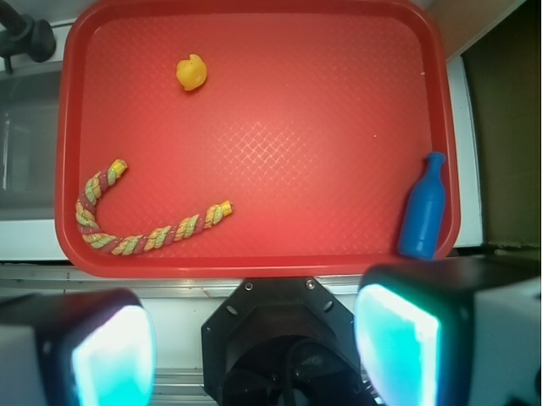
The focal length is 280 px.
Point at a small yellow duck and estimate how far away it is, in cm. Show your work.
Position in the image: (192, 74)
Edge pixels: (179, 81), (205, 63)
Size in the image = sqrt((205 - 179)^2 + (81 - 63)^2) = 32 px
True size ≈ 3.2 cm
Distance from the camera = focal length * true size / size in the image = 280 * 3.2 / 32 = 28.0 cm
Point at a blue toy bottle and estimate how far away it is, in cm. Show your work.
Position in the image: (423, 207)
Edge pixels: (408, 201), (444, 209)
Size in the image = sqrt((444 - 408)^2 + (209 - 201)^2) = 37 px
True size ≈ 3.4 cm
Distance from the camera = focal length * true size / size in the image = 280 * 3.4 / 37 = 25.7 cm
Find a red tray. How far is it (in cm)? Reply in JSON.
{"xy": [339, 255], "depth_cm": 28.6}
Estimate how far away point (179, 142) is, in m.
0.289
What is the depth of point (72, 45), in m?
0.278
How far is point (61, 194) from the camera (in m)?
0.260
